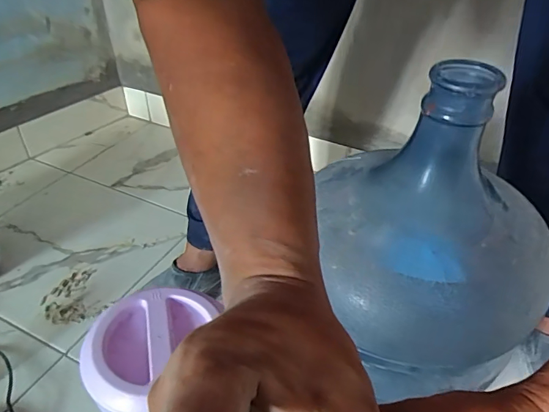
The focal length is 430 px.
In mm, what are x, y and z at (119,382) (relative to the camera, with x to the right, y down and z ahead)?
(-144, 165, 376)

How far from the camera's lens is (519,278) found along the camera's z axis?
1.212 feet

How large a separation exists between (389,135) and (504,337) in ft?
2.262

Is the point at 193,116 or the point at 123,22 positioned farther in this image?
the point at 123,22

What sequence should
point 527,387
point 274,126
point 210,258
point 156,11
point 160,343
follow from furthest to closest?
point 210,258 → point 160,343 → point 156,11 → point 274,126 → point 527,387

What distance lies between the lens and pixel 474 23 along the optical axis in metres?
0.830

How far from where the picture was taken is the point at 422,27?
2.906 ft

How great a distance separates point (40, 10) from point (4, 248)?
553mm

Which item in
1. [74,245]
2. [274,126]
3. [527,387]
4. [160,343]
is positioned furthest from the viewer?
[74,245]

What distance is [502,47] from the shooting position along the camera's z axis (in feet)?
2.660

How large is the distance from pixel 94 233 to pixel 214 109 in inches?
29.95

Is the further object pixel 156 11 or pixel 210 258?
pixel 210 258

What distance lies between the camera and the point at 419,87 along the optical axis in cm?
90.6

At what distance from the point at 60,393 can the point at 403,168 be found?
593 mm

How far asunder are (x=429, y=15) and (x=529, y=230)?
1.989ft

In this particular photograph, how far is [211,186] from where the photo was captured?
0.247 m

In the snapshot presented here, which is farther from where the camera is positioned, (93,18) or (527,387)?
(93,18)

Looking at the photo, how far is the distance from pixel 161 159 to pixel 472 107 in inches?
36.46

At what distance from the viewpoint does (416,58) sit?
2.959ft

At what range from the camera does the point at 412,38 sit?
904 millimetres

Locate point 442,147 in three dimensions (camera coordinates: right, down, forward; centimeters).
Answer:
(13.6, -4.4, 36.9)

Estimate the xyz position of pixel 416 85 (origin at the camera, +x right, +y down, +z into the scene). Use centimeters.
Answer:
(27.7, -22.8, 91.0)

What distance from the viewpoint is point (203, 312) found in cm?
44.5
